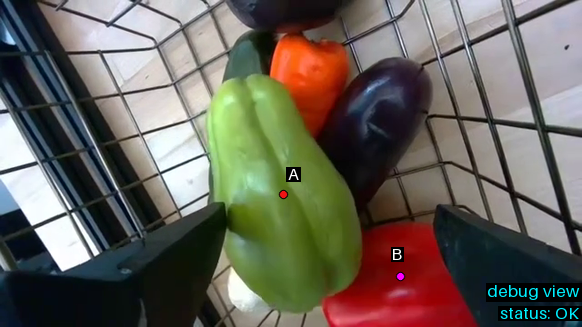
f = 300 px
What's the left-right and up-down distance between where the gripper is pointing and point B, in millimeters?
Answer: Right 43 mm / down 47 mm.
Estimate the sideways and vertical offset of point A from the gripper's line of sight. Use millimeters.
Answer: Left 14 mm / up 8 mm.
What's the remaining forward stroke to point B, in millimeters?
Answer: 23 mm.
